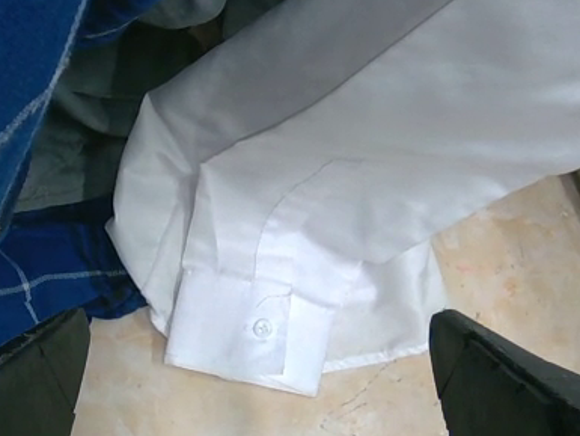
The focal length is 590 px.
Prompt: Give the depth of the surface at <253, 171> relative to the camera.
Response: 0.314 metres

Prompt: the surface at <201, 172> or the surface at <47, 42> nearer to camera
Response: the surface at <47, 42>

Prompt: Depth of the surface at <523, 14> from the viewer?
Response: 0.197 metres

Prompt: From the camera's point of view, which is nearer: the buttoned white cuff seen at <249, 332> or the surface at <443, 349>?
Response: the surface at <443, 349>

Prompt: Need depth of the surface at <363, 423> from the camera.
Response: 0.365 metres

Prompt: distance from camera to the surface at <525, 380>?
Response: 0.097 metres

